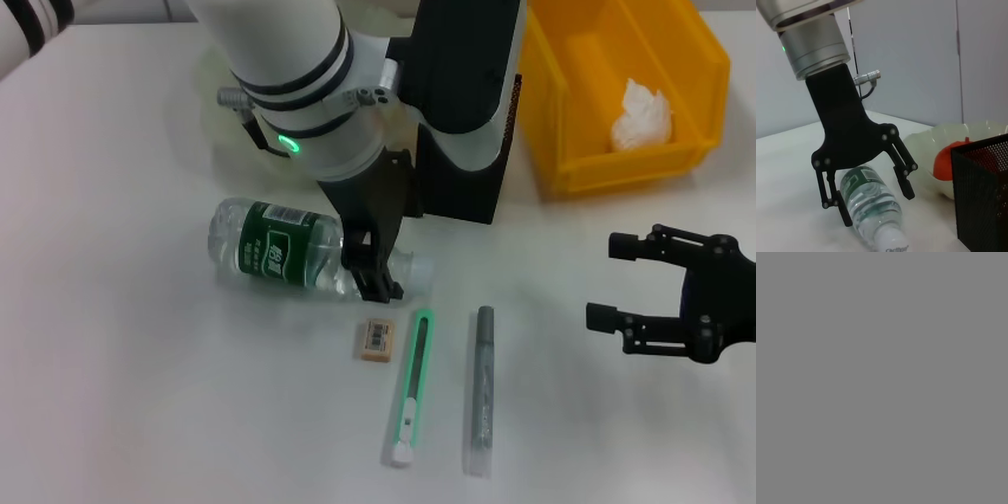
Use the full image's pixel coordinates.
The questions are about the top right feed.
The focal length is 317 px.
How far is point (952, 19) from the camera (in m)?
0.616
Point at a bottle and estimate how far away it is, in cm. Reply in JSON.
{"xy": [875, 205], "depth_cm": 35.5}
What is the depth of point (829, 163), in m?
0.321
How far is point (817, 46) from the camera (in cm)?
29.3
